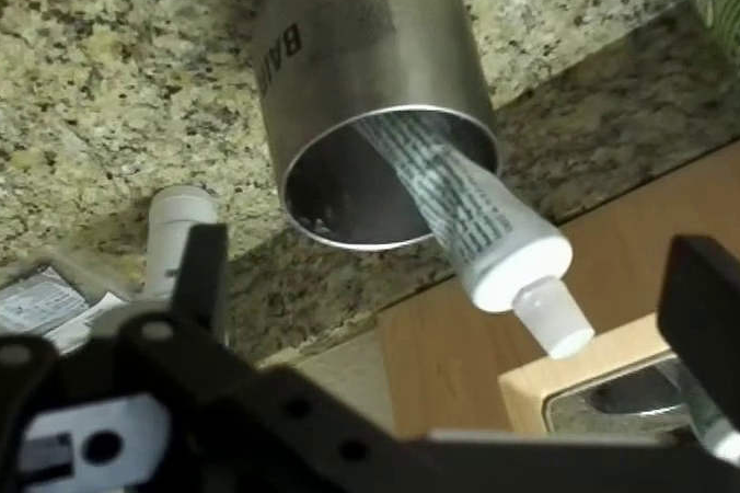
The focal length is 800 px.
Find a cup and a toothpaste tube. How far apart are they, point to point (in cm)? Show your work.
Cup: at (370, 41), depth ≈ 27.9 cm
Toothpaste tube: at (480, 226), depth ≈ 26.6 cm
Difference across the image ≈ 7.2 cm
Depth difference = 27.9 − 26.6 = 1.3 cm
Straight-line distance = √(difference across the image² + depth difference²) = √(7.2² + 1.3²) = 7.3 cm
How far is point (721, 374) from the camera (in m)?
0.138
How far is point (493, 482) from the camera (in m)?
0.089
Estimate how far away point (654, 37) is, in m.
0.378
